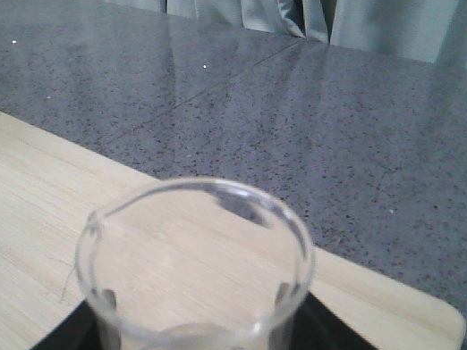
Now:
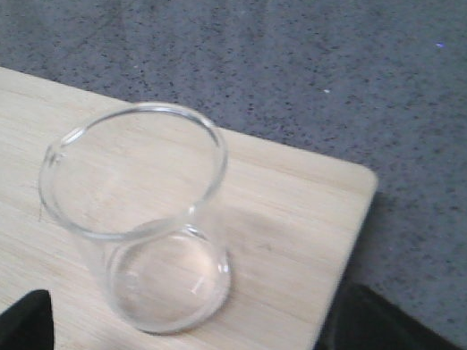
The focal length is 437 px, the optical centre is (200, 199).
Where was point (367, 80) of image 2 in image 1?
[436, 207]
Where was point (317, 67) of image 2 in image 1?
[379, 185]
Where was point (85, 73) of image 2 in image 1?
[137, 155]
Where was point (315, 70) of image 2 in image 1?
[378, 187]
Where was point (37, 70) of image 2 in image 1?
[90, 145]
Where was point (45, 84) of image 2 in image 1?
[96, 158]
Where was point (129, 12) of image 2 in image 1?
[188, 105]
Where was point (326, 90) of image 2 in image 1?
[391, 210]
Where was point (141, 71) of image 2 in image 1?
[194, 161]
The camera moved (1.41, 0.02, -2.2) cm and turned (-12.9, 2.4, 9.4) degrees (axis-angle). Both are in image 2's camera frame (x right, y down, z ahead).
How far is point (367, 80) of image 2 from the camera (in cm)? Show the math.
In image 1: (436, 207)
Lens distortion: small
Without the rotation = (436, 207) rotated by (12.9, -2.4, -9.4) degrees = (410, 71)
Parallax in x = 410 - 367 = 43 px
Pixels from centre = 410 - 200 = 210 px
Depth = (focal length * move right - pixels from centre * move ahead) / parallax = (437 * 1.41 - 210 * (-2.2)) / 43 = (616.17 - (-462)) / 43 = 1078.17 / 43 = 25.1 cm
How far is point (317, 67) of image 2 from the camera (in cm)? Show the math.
In image 1: (379, 185)
Lens distortion: small
Without the rotation = (379, 185) rotated by (12.9, -2.4, -9.4) degrees = (352, 57)
Parallax in x = 352 - 317 = 35 px
Pixels from centre = 352 - 200 = 152 px
Depth = (focal length * move right - pixels from centre * move ahead) / parallax = (437 * 1.41 - 152 * (-2.2)) / 35 = (616.17 - (-334.4)) / 35 = 950.57 / 35 = 27.2 cm
